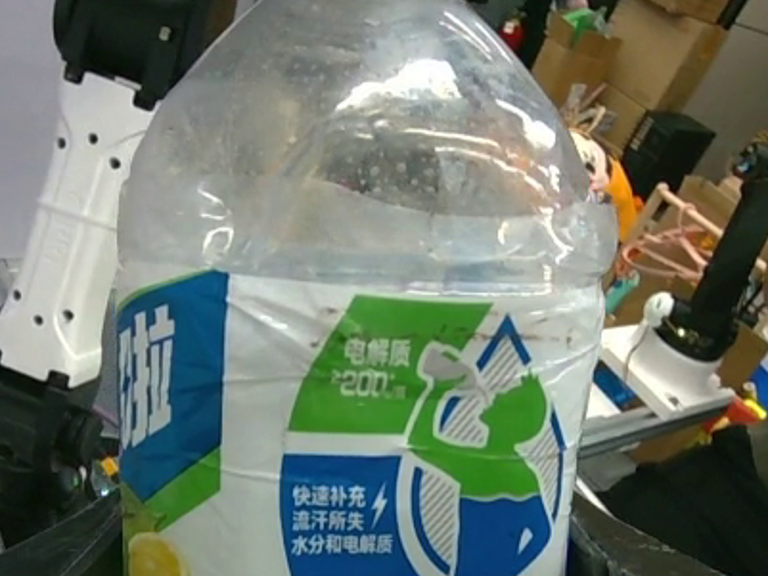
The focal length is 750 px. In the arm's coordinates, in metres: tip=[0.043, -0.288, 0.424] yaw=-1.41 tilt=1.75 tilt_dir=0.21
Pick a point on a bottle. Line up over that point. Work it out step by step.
Bottle: at (364, 240)
Going straight down, the gripper lands: below the picture
Gap right in the picture ≈ -0.017 m
Gap up in the picture ≈ -0.037 m, after correcting for the viewing angle (in raw pixels, the point is above the landing spot)
Picture right, in the arm's axes = (cos(yaw), sin(yaw)) = (cos(-1.41), sin(-1.41)) = (0.160, -0.987)
Picture up, in the arm's axes = (-sin(yaw), cos(yaw)) = (0.987, 0.160)
Move = gap right · picture right + gap up · picture up = -0.017 · (0.160, -0.987) + (-0.037) · (0.987, 0.160) = (-0.039, 0.011) m
New position = tip + move = (0.043, -0.288) + (-0.039, 0.011) = (0.004, -0.277) m
Length of the move = √((-0.039)² + 0.011²) = 0.041 m
Lined up before the move (within 0.02 m)? 0.041 ≥ 0.02, so no
